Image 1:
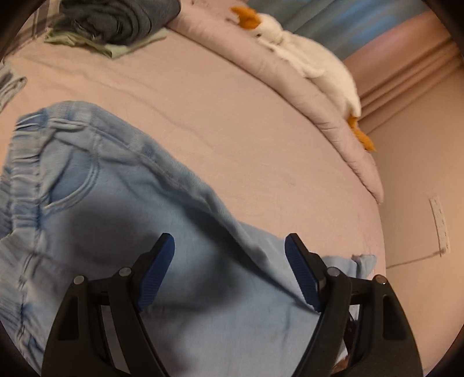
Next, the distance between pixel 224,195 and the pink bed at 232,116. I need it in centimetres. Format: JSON {"value_cm": 14.8}
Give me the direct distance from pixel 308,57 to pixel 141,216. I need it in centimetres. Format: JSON {"value_cm": 72.5}
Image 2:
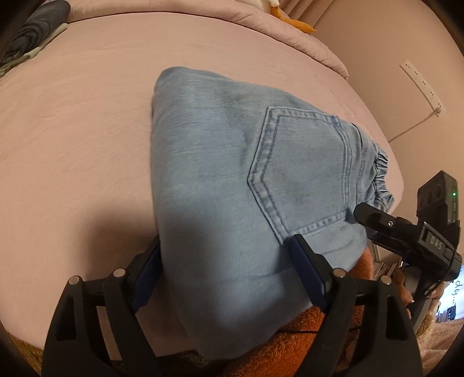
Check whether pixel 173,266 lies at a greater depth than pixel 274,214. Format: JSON {"value": false}
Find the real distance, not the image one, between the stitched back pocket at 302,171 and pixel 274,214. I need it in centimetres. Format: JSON {"value_cm": 3.8}
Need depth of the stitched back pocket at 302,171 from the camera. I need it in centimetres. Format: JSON {"value_cm": 12.0}
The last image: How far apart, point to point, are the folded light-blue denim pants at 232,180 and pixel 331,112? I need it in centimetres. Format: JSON {"value_cm": 31.7}
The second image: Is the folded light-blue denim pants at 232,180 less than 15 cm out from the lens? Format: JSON {"value": true}
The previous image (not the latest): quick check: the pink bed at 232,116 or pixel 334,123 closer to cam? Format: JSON {"value": "pink bed at 232,116"}
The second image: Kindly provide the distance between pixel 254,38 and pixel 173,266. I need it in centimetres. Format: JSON {"value_cm": 54.2}
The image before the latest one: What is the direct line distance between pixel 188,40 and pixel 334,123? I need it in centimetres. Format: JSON {"value_cm": 50.7}
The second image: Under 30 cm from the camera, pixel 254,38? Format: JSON {"value": false}
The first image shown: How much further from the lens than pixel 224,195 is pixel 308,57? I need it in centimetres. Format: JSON {"value_cm": 27.9}
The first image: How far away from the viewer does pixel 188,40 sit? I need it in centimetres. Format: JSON {"value_cm": 32.0}
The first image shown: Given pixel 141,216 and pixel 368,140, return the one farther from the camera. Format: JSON {"value": "pixel 368,140"}
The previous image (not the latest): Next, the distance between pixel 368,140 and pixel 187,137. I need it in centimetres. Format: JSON {"value_cm": 92.8}
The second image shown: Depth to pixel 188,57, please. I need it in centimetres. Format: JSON {"value_cm": 18.8}
